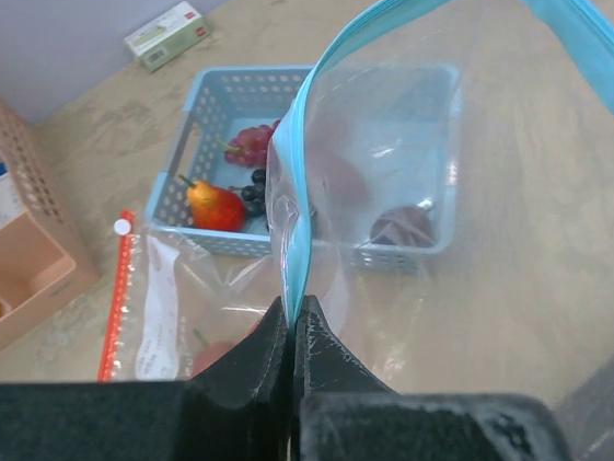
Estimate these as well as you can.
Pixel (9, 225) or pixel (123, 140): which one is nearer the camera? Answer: pixel (9, 225)
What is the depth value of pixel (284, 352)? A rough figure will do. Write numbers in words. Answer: ninety-five millimetres
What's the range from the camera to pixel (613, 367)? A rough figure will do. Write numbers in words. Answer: three hundred fifty-seven millimetres
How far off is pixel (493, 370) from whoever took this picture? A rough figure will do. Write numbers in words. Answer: three hundred seventy-six millimetres
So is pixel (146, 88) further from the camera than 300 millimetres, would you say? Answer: yes
